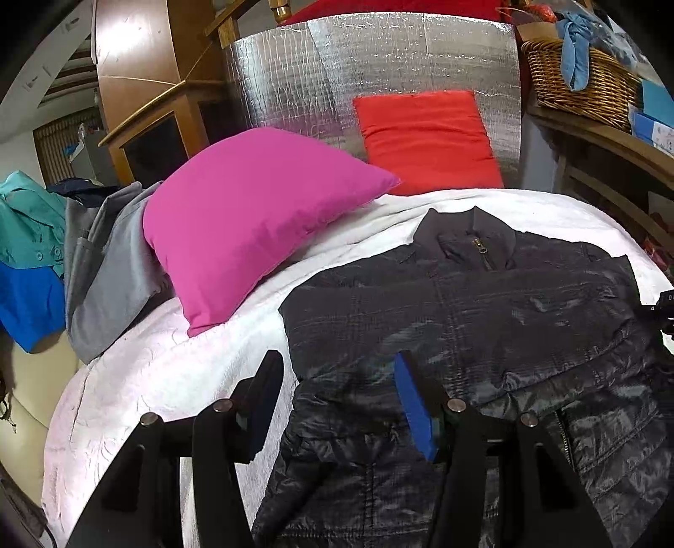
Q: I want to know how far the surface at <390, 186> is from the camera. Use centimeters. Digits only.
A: 38
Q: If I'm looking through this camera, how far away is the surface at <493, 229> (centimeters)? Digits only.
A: 33
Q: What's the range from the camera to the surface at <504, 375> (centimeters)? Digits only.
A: 15
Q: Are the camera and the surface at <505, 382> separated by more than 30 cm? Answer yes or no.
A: no
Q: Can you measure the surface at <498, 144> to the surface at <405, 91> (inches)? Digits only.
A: 15
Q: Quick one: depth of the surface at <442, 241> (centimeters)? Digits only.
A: 33
